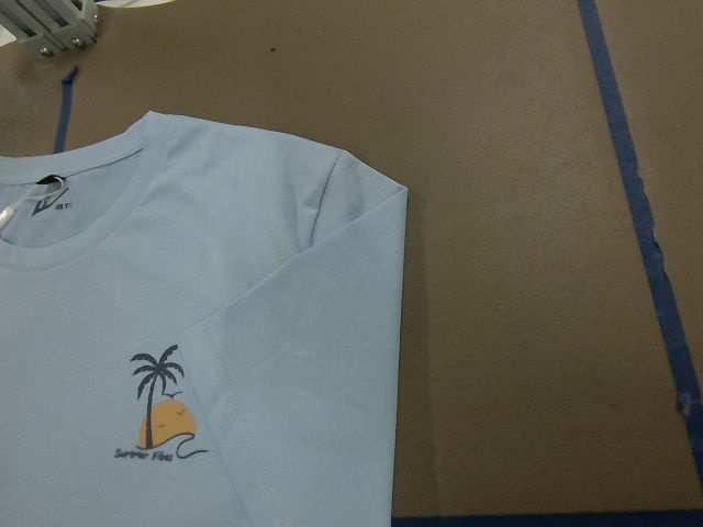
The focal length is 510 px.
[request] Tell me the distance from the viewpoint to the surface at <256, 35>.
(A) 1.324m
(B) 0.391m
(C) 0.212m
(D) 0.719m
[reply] (B)
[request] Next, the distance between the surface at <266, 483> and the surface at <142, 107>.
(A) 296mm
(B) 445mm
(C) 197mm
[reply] (A)
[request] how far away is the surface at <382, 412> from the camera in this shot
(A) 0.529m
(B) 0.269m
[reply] (B)
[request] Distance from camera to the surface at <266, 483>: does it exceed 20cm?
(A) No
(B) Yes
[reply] (B)
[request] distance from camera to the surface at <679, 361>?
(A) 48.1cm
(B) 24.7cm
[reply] (B)
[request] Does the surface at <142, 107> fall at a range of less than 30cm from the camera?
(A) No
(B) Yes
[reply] (A)
